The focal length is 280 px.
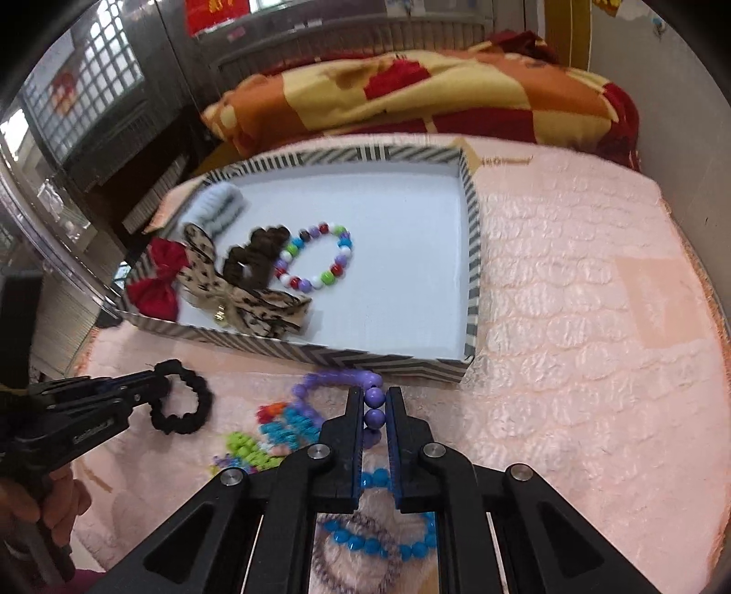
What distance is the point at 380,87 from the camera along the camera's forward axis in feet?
0.839

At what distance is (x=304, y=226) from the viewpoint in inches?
9.85

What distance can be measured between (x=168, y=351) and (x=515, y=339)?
0.917 ft

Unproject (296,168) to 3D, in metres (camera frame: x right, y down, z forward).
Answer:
(-0.084, -0.181, 0.287)

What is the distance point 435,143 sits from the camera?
0.269 meters

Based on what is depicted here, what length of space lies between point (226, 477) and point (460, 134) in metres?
0.382

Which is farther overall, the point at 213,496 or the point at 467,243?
the point at 467,243

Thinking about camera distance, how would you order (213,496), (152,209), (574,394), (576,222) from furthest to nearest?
(152,209), (576,222), (574,394), (213,496)

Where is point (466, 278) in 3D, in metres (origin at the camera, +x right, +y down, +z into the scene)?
(0.065, -0.030, 0.176)

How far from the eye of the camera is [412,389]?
164mm

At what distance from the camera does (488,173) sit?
0.257 meters

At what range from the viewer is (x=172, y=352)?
0.671 feet

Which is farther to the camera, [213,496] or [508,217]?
[508,217]

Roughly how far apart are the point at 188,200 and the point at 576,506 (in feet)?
1.558

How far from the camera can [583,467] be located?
12.0cm

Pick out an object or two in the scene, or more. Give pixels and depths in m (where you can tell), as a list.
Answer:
- pink quilted cover (571, 343): 0.161 m
- purple bead bracelet (338, 379)
- blue bead bracelet (376, 546)
- multicoloured bead bracelet (315, 261)
- striped tray (473, 256): 0.170 m

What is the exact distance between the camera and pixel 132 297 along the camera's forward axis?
0.199 m

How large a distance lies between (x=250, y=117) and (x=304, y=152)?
0.366ft
